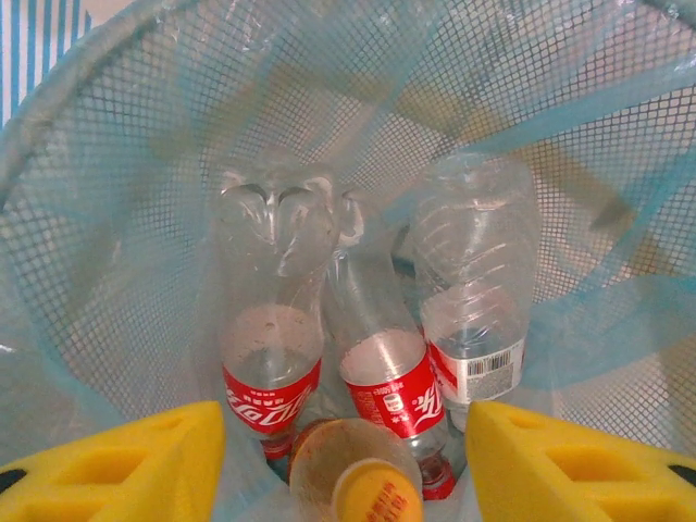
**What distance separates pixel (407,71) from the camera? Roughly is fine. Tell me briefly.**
I'd say 194 mm.

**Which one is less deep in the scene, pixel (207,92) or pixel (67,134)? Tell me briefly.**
Looks like pixel (67,134).

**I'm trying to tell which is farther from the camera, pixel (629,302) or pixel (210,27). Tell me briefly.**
Pixel (629,302).

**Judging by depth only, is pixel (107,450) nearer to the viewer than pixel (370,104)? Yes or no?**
yes

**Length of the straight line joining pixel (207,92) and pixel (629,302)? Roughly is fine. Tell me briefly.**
Approximately 216 mm.

